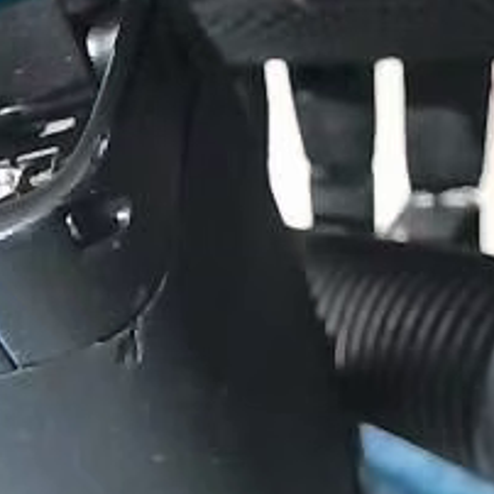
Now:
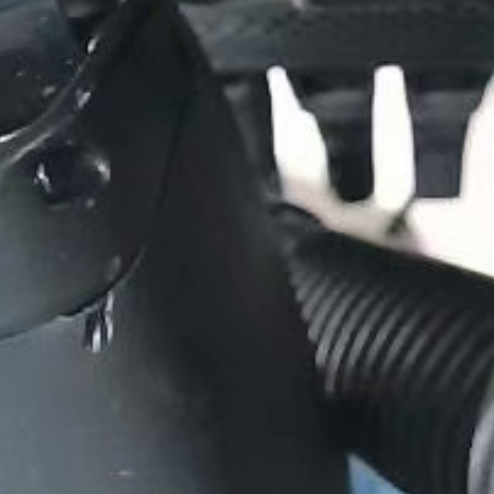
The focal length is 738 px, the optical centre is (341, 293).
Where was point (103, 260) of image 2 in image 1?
moved
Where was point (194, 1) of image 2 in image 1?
on the gripper
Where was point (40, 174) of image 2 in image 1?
moved
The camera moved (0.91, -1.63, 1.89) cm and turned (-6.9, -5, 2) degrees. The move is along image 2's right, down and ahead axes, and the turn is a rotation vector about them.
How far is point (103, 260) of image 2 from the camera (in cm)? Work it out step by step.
In image 1: it moved, so can't triangulate
Depth: about 6.0 cm
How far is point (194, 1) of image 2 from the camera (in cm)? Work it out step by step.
In image 1: it moves with the camera, so can't triangulate
Depth: about 7.4 cm
